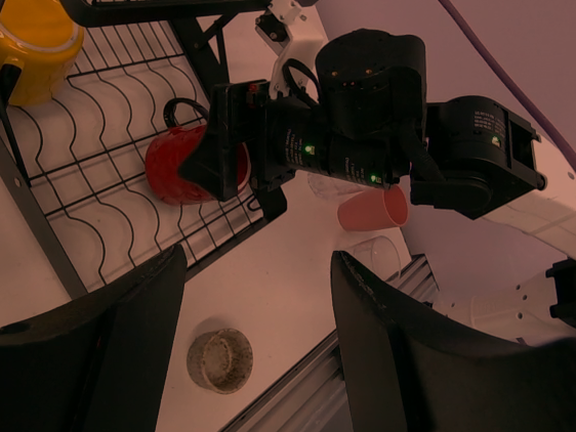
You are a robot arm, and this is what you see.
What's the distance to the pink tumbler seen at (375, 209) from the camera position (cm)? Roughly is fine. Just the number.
67
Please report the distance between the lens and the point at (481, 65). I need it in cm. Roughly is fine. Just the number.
74
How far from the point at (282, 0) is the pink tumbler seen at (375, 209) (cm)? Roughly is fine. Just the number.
41
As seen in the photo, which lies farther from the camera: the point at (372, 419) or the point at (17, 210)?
point at (17, 210)
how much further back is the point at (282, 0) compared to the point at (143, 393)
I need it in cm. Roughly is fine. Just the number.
22
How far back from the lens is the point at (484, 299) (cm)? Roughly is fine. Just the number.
53
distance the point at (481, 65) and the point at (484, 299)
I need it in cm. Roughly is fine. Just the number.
45
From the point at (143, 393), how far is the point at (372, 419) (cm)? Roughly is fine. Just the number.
6
